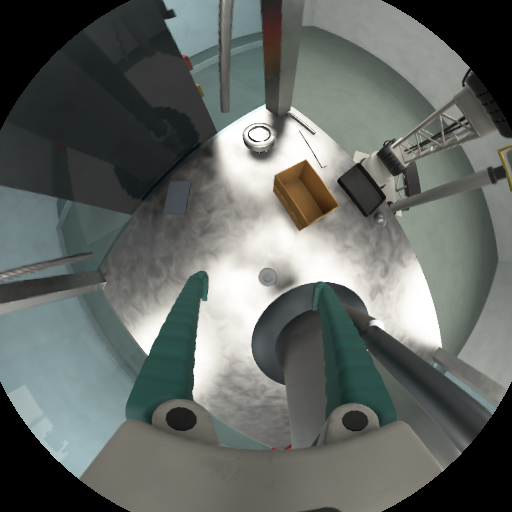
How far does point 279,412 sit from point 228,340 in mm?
451

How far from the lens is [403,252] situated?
48.1 centimetres

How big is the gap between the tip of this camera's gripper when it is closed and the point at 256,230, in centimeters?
25.6

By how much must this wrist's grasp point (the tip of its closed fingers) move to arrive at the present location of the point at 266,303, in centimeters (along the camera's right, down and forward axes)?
(2.4, 8.8, 22.3)

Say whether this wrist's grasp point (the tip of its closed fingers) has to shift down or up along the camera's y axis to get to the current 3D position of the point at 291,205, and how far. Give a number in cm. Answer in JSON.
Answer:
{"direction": "up", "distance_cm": 19.1}

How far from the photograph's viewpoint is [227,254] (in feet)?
1.71

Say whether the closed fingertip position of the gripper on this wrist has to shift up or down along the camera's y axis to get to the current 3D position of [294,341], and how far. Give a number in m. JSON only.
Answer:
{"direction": "down", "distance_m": 0.169}

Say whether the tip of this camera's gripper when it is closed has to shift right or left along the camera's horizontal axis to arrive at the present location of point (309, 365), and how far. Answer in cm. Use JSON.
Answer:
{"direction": "right", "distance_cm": 9.9}

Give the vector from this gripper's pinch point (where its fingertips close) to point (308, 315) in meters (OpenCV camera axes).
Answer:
(0.146, 0.116, 0.173)

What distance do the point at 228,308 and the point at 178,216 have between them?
347mm

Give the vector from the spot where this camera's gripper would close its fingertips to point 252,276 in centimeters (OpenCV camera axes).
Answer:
(-1.9, 0.3, 22.3)

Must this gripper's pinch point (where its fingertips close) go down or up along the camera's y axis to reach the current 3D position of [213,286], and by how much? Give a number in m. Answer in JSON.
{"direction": "down", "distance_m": 0.037}

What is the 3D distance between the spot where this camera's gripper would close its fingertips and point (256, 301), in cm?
23.9

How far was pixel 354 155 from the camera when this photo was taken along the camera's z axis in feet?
2.51

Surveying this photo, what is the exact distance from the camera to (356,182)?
0.48 meters

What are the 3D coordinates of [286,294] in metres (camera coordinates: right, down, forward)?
(0.093, 0.118, 0.511)

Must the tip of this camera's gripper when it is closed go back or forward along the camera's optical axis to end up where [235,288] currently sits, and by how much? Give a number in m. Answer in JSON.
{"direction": "forward", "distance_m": 0.227}

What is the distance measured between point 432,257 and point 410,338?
176.3 centimetres

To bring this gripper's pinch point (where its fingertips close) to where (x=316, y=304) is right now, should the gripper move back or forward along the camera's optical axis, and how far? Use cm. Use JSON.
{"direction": "back", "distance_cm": 4.3}

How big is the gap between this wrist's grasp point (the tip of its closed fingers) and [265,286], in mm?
224
